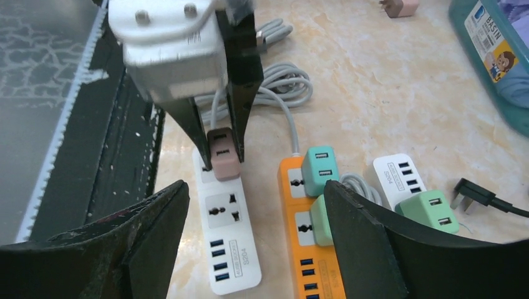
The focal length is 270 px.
Relative to the gripper in the camera image, which side does the plug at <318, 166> occupy, right or left?
right
Treating the picture as a map oriented with south at the top, which is further south: the white power strip at <224, 217> or the orange power strip at <316, 276>?
the white power strip
If the white power strip at <224, 217> were exchanged with the plug, would the white power strip at <224, 217> have to travel leftward in the camera's view?
no
If a robot told to pick up whichever of the orange power strip at <316, 276> or the white power strip at <224, 217> is on the left grabbed the wrong one, which did it grab?
the orange power strip
